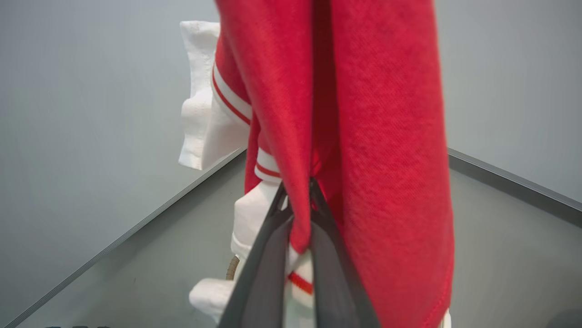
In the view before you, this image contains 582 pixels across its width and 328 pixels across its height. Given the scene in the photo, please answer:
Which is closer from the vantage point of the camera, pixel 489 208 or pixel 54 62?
pixel 54 62

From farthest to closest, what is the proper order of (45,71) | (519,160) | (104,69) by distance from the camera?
1. (519,160)
2. (104,69)
3. (45,71)

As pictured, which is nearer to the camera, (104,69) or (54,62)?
(54,62)

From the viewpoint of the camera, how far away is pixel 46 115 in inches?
12.67

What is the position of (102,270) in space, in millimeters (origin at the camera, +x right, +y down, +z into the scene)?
(-464, 263, 532)

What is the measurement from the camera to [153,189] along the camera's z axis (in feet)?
1.68

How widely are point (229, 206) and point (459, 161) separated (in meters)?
0.60

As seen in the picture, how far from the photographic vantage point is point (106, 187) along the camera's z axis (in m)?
0.43

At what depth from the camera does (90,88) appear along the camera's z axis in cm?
35.0

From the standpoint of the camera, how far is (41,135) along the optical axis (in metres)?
0.33

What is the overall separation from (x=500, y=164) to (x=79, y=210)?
88.3 centimetres

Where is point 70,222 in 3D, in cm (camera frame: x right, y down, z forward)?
(-42.5, 11.4, 41.3)

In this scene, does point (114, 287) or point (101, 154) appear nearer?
point (101, 154)

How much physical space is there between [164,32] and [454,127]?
0.63 metres

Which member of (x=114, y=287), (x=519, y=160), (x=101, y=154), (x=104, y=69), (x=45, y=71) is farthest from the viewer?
(x=114, y=287)

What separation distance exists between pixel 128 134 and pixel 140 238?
311mm

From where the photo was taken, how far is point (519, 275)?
1.387ft

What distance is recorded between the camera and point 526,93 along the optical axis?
1.253 feet

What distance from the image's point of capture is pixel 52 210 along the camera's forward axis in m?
0.38

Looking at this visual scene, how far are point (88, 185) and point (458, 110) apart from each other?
767 millimetres

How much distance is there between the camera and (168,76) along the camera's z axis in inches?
16.98

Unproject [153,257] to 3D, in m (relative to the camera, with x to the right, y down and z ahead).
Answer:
(-0.339, 0.231, 0.542)

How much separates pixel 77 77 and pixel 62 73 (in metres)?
0.02
